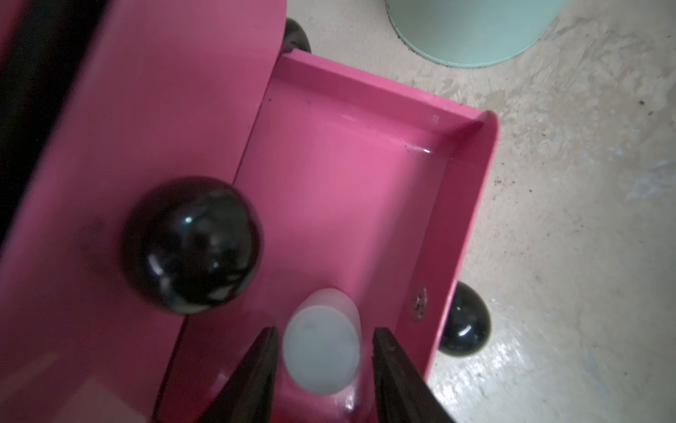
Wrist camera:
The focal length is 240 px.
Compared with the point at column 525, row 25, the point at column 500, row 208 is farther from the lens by 2.3cm.
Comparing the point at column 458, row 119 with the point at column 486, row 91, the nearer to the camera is the point at column 458, row 119.
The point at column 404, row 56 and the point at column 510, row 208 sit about 10.5cm from each other.
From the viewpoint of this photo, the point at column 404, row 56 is 14.8cm away.
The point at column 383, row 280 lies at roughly 12.9cm from the camera.
